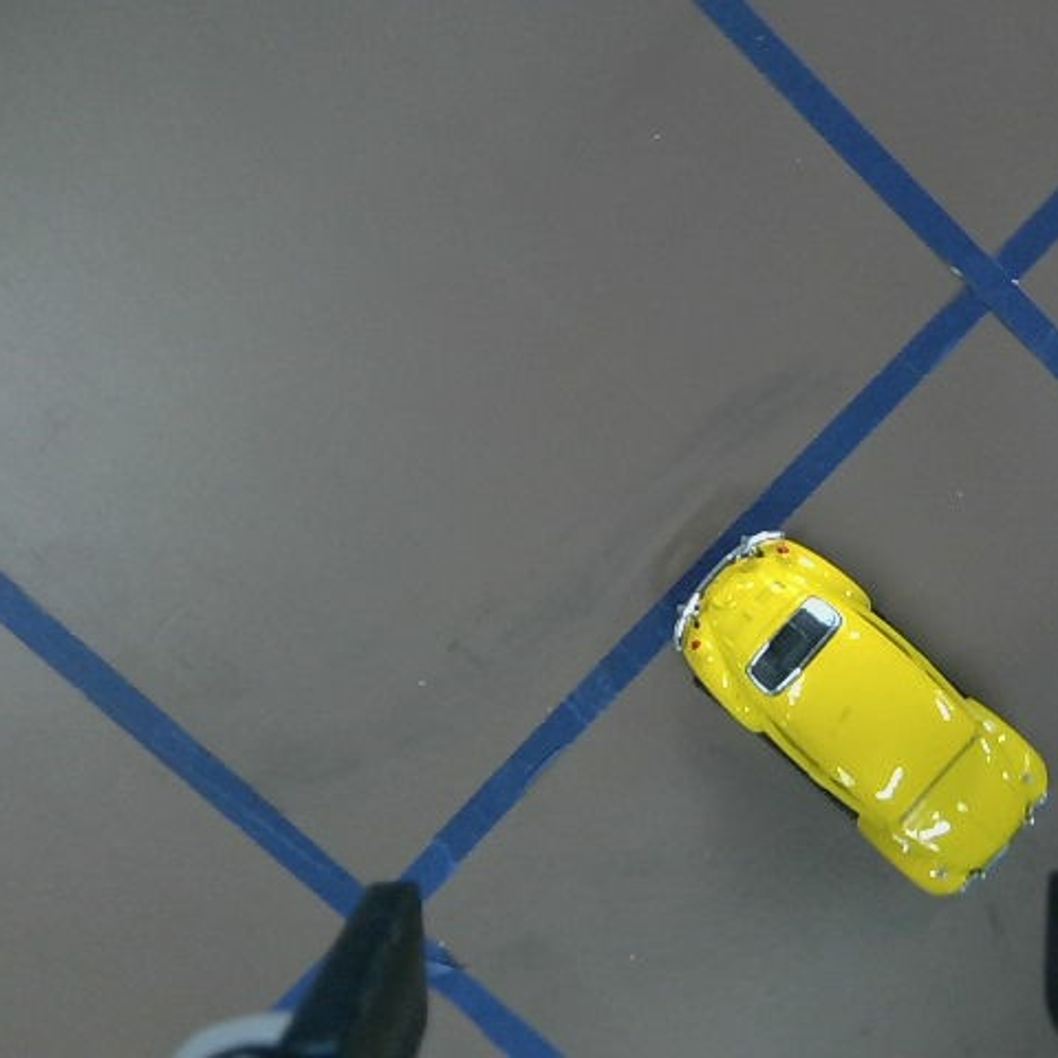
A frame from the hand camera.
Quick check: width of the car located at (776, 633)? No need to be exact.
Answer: 0.04 m.
